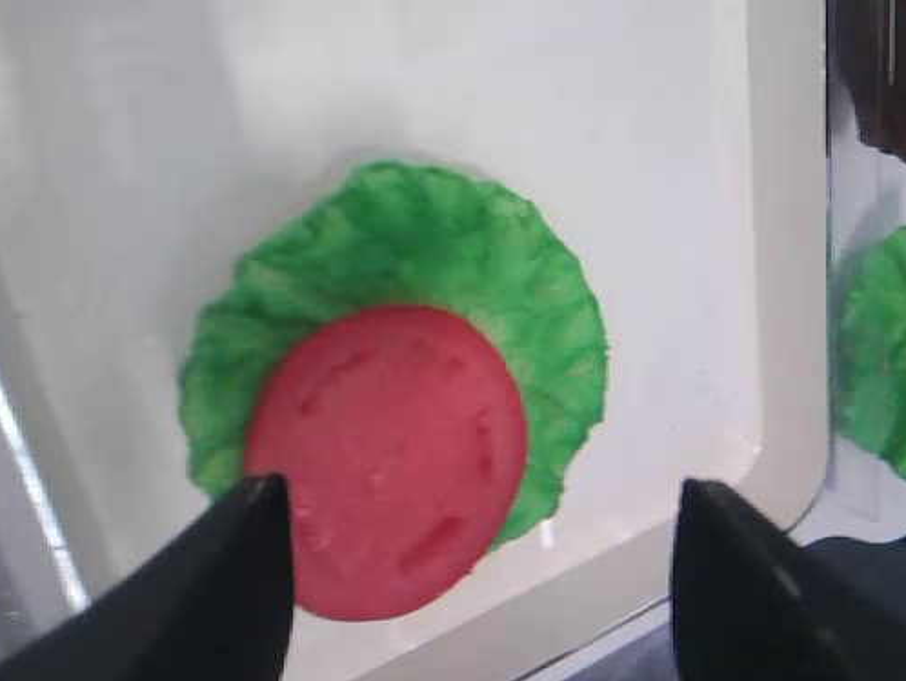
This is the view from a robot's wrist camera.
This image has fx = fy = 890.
<question>Along the approach direction, how far is the wider slice past the fingertips (centimetres)?</question>
<answer>9.5</answer>
<question>How far is the wider slice displaced sideways from the gripper fingers (centimetres)? Positive means right.</question>
<answer>-2.2</answer>
